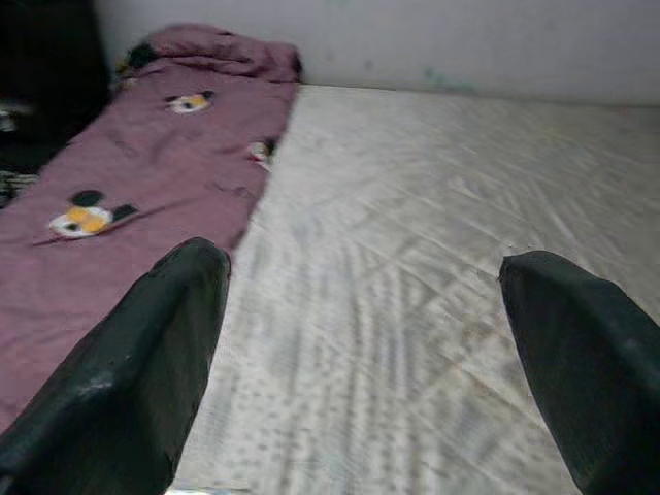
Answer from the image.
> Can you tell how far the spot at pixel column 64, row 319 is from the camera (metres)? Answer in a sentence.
The spot at pixel column 64, row 319 has a depth from the camera of 0.529m.
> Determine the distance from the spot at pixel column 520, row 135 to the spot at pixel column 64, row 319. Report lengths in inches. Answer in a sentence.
The actual distance between the spot at pixel column 520, row 135 and the spot at pixel column 64, row 319 is close to 41.8in.
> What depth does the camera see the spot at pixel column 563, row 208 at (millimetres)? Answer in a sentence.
The depth of the spot at pixel column 563, row 208 is 830mm.
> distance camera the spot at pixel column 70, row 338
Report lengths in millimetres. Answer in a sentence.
The spot at pixel column 70, row 338 sits 506mm from the camera.
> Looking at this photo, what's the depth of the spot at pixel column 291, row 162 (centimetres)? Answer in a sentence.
The distance from the camera to the spot at pixel column 291, row 162 is 90.0cm.
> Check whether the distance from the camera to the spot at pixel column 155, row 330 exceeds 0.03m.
Yep.
